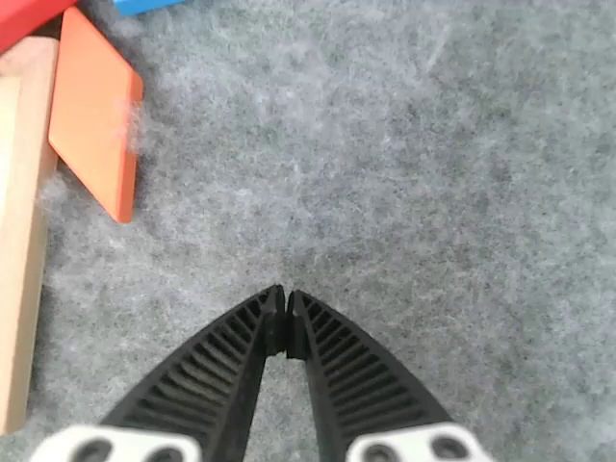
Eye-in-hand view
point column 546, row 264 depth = 13.3 cm.
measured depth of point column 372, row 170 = 13.7 cm.
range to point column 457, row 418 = 12.8 cm.
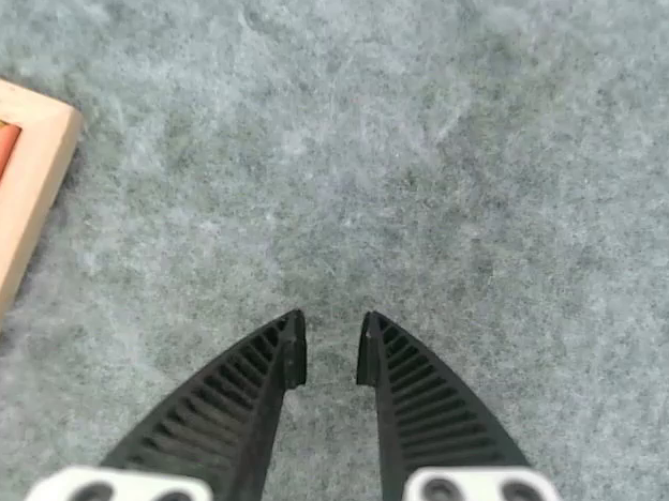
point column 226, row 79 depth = 13.9 cm.
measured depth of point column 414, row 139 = 14.5 cm.
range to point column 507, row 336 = 14.6 cm.
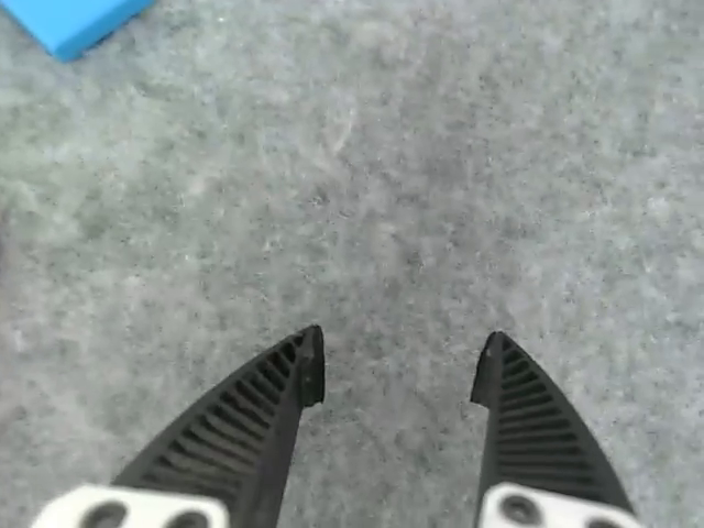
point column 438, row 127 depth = 16.3 cm.
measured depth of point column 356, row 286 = 14.9 cm.
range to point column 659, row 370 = 15.6 cm.
